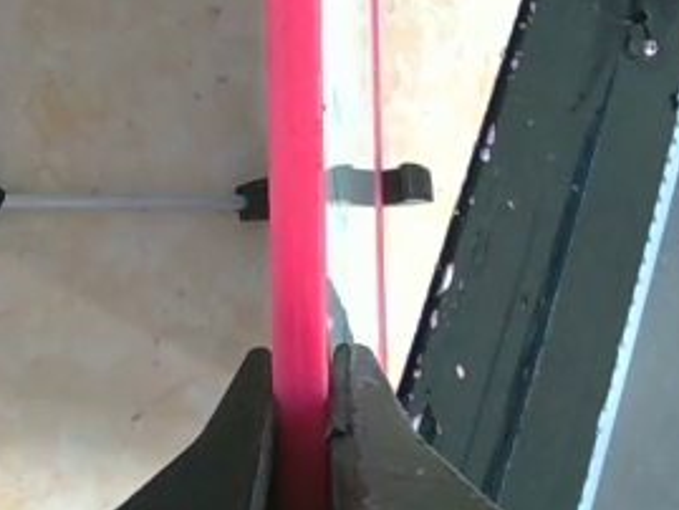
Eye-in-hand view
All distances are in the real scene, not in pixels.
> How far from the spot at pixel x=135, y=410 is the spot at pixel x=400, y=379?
About 12.0 cm
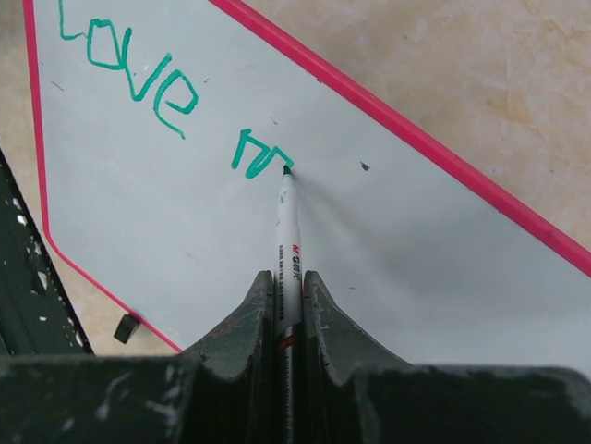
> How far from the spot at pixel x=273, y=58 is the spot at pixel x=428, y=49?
About 28.6 cm
